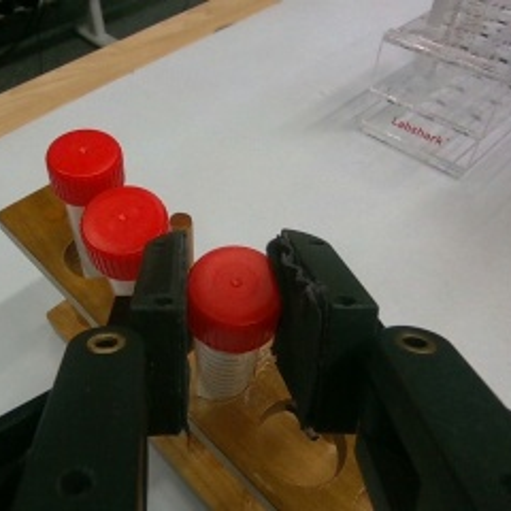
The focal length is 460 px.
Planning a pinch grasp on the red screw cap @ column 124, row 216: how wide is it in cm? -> Approximately 1.4 centimeters.
